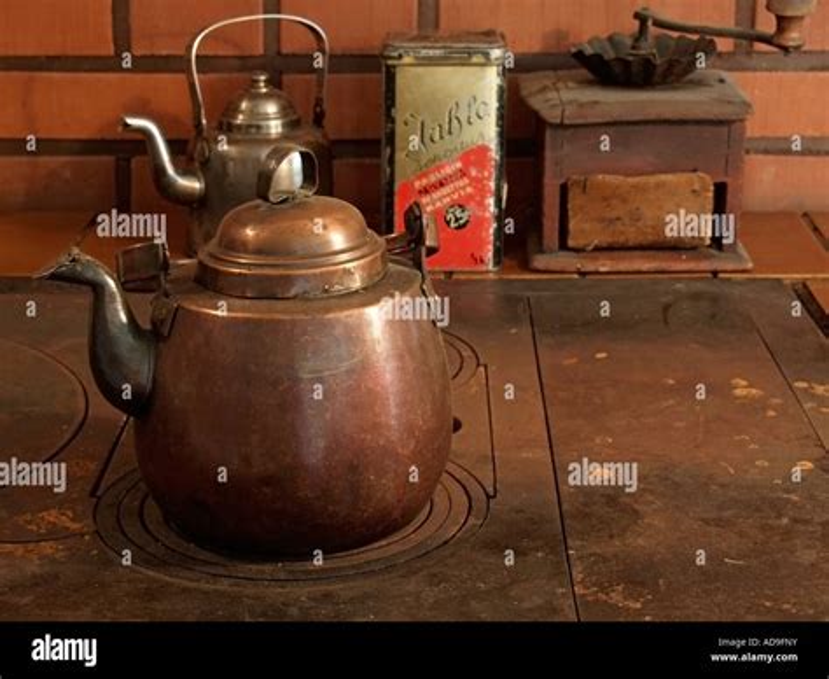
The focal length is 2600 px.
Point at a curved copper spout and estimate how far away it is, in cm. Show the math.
Location: (111, 333)
Edges: (74, 249), (140, 412)
Apparent size = √((140 − 74)² + (412 − 249)²) = 176 px
Real size ≈ 11.8 cm
Distance = focal length × real size / apparent size = 2600 × 11.8 / 176 = 174.3 cm
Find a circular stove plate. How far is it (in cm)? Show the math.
Location: (214, 567)
Edges: (105, 543), (480, 525)
Apparent size = √((480 − 105)² + (543 − 525)²) = 375 px
Real size ≈ 25.9 cm
Distance = focal length × real size / apparent size = 2600 × 25.9 / 375 = 179.6 cm
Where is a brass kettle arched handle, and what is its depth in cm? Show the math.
Location: (243, 20)
Edges: (188, 74), (327, 55)
Apparent size = √((327 − 188)² + (74 − 55)²) = 140 px
Real size ≈ 13.0 cm
Distance = focal length × real size / apparent size = 2600 × 13.0 / 140 = 241.4 cm
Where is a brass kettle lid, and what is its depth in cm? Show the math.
Location: (291, 238)
Edges: (202, 249), (382, 238)
Apparent size = √((382 − 202)² + (249 − 238)²) = 180 px
Real size ≈ 11.9 cm
Distance = focal length × real size / apparent size = 2600 × 11.9 / 180 = 171.9 cm
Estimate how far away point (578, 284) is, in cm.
234.8
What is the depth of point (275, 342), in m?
1.694
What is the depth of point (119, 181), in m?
2.614
